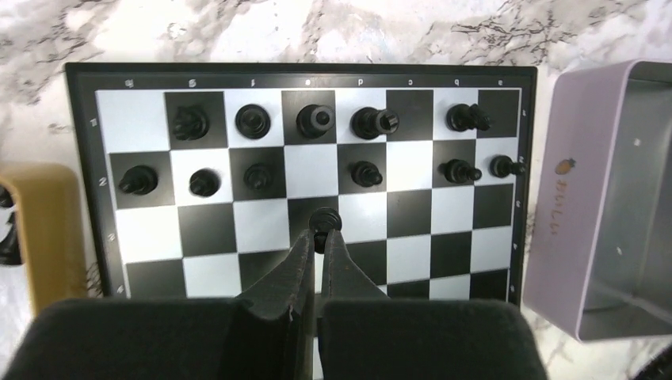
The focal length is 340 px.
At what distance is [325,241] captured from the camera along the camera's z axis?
0.432ft

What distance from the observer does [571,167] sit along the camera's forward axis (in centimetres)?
23.7

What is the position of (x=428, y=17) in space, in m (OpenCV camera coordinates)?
(0.058, -0.116, 0.224)

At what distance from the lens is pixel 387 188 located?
22.0cm

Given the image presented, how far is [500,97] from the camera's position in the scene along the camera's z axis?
226 mm

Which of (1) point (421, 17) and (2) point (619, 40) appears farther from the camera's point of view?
(2) point (619, 40)

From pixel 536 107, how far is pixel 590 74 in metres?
0.04

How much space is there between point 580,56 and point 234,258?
0.932 ft

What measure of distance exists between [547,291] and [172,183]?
0.884 feet

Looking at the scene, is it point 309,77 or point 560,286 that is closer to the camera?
point 309,77

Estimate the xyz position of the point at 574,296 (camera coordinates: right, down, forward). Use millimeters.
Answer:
(161, 70, 232)

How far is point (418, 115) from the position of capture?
216 mm

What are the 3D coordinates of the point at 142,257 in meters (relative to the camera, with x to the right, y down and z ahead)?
(-0.114, 0.037, 0.197)

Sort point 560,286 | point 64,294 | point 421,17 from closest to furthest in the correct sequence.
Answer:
point 64,294, point 421,17, point 560,286

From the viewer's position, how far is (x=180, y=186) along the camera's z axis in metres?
0.19

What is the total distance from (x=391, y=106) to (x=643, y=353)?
34.6 centimetres

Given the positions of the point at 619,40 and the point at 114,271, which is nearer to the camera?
the point at 114,271

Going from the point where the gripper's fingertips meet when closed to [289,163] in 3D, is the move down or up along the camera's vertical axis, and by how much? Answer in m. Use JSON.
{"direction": "up", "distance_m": 0.037}

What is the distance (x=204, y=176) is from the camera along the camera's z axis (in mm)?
191

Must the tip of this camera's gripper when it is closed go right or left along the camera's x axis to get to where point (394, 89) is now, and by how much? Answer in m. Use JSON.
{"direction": "right", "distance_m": 0.041}

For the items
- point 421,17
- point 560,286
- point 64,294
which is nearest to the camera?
point 64,294

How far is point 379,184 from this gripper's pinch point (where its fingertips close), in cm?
8.1

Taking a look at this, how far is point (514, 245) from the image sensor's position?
0.819 feet

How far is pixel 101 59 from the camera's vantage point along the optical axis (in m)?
0.19

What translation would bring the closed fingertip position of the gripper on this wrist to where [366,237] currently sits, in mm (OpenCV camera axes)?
(25, 9, 74)

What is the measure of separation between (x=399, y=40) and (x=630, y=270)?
27.8 centimetres

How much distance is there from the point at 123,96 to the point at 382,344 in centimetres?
20.2
